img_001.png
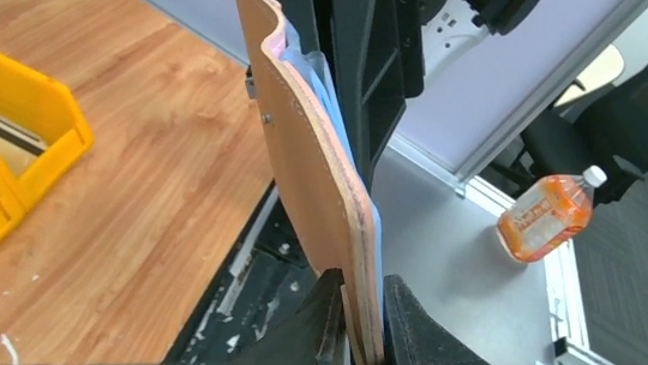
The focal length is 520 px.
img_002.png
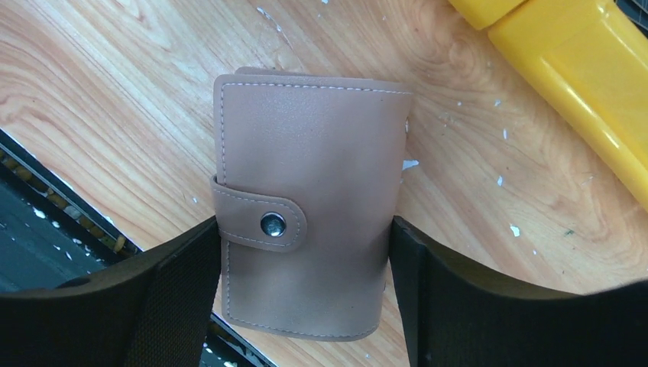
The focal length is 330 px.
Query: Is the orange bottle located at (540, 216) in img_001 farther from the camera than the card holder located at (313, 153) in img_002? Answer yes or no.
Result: yes
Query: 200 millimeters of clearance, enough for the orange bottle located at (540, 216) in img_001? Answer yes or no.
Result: yes
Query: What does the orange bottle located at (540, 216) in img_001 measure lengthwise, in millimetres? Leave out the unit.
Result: 198
